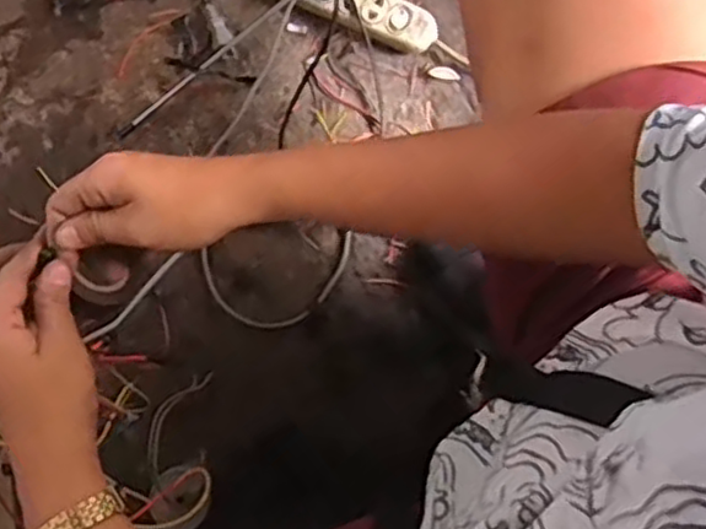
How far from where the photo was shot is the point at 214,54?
2.592 ft

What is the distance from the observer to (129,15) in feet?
2.594

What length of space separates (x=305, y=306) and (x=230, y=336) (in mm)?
80

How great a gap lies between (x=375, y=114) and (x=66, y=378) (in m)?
0.472

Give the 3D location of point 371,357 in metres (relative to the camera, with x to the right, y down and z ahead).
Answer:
(0.015, 0.087, 0.781)

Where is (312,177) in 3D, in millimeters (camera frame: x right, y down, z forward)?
(-22, -48, 421)

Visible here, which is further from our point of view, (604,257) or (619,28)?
(619,28)

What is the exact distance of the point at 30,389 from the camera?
413 mm

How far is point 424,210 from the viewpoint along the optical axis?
0.419 m

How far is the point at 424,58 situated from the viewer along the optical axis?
31.70 inches

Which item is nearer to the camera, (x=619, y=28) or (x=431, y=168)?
(x=431, y=168)

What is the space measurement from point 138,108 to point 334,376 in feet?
1.109

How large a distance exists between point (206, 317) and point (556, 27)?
0.439 m

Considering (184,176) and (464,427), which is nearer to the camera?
(184,176)

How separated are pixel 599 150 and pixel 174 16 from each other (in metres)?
0.545

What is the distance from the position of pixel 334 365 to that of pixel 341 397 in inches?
1.23

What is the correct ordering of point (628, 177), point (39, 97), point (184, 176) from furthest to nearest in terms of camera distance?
1. point (39, 97)
2. point (184, 176)
3. point (628, 177)

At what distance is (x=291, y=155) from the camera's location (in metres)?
0.423

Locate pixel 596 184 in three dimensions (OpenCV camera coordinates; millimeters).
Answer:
(114, -39, 387)

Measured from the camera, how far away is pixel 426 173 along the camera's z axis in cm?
41.3

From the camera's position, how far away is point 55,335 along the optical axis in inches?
16.86

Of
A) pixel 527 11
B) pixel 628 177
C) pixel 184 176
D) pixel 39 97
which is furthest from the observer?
pixel 39 97

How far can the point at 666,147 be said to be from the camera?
37.4cm
